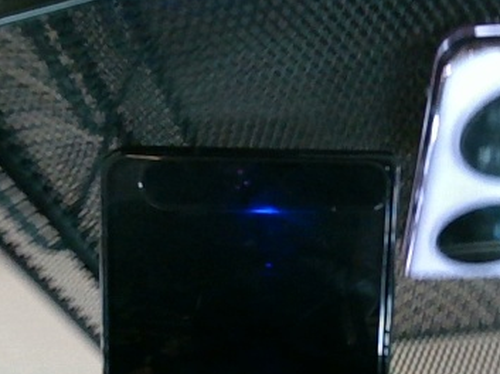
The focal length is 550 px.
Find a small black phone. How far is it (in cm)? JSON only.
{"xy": [248, 258], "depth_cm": 13.2}
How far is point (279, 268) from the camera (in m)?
0.133
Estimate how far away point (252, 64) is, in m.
0.278
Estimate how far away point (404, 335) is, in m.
0.252
